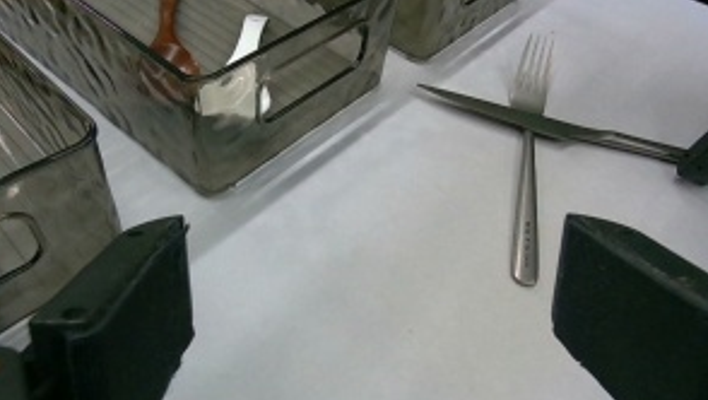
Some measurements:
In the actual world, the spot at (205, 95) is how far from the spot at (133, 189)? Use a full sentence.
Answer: The vector from the spot at (205, 95) to the spot at (133, 189) has a length of 79 millimeters.
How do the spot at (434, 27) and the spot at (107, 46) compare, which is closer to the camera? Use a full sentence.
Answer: Of the spot at (434, 27) and the spot at (107, 46), the shallower in depth is the spot at (107, 46).
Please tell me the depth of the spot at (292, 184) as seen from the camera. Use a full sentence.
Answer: From the viewpoint of this photo, the spot at (292, 184) is 283 millimeters away.
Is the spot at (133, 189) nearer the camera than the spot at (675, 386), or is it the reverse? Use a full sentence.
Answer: Comparing the spot at (133, 189) with the spot at (675, 386), the nearer to the camera is the spot at (675, 386).
